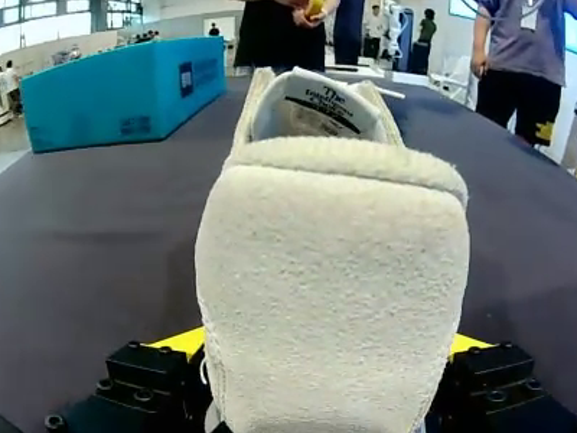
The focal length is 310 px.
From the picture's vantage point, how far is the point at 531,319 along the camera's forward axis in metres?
0.138

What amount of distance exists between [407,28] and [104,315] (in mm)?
4171

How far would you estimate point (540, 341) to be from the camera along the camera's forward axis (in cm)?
12.3

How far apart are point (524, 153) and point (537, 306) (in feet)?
1.272

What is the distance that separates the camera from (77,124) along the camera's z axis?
380 mm

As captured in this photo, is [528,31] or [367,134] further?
[528,31]

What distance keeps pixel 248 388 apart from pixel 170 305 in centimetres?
12.4

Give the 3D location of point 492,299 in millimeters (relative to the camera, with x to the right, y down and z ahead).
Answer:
(128, 54, 157)

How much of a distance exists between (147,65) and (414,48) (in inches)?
162.29

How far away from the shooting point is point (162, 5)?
195.27 inches

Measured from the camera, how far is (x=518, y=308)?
0.485ft

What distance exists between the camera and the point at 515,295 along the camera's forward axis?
0.514ft

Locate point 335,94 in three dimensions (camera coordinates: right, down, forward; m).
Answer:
(0.015, -0.041, 0.095)

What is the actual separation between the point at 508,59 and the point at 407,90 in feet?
2.356

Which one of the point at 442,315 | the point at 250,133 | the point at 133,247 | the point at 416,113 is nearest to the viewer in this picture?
the point at 442,315

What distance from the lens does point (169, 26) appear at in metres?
4.828

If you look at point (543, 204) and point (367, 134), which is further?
point (543, 204)

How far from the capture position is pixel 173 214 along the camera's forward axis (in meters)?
0.242

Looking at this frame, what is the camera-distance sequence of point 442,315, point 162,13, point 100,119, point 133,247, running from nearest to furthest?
point 442,315 → point 133,247 → point 100,119 → point 162,13

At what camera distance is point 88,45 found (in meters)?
3.840

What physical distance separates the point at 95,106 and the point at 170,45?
0.141 m

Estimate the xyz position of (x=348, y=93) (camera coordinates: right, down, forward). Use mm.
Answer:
(19, -41, 94)

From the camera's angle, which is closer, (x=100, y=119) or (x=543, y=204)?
(x=543, y=204)
